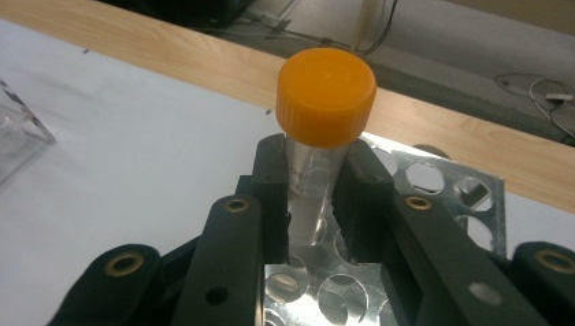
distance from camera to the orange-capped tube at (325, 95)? Depth: 5.3 cm.
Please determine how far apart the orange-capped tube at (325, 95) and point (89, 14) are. Approximately 43.9 cm.
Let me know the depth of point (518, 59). 153.1 cm or so.
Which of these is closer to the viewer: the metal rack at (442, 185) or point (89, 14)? It looks like the metal rack at (442, 185) is nearer.
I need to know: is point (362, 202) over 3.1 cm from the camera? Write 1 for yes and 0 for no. 1
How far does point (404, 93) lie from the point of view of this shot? I'd say 130.7 cm.
